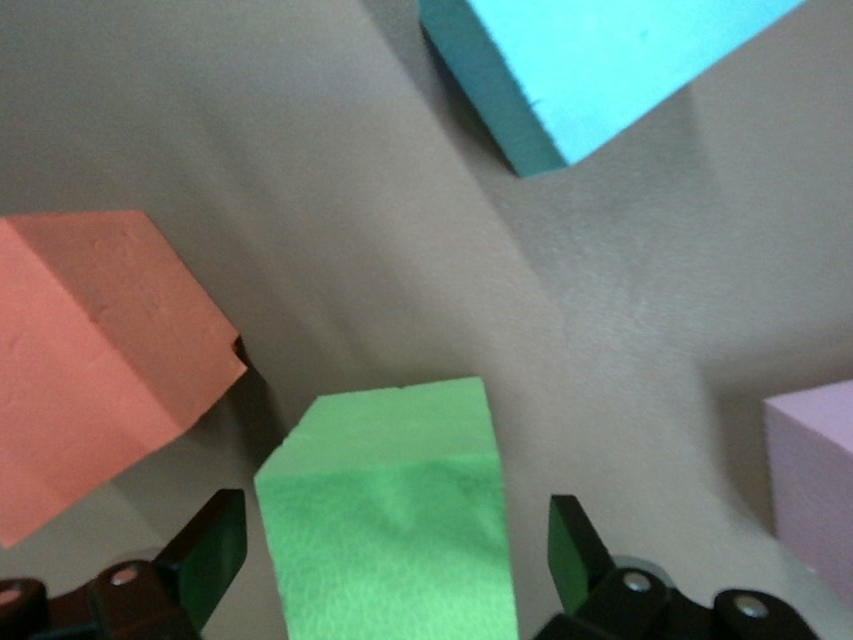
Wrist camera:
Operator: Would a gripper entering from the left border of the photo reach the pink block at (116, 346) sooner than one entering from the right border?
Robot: yes
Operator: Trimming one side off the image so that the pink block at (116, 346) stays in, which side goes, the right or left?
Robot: right
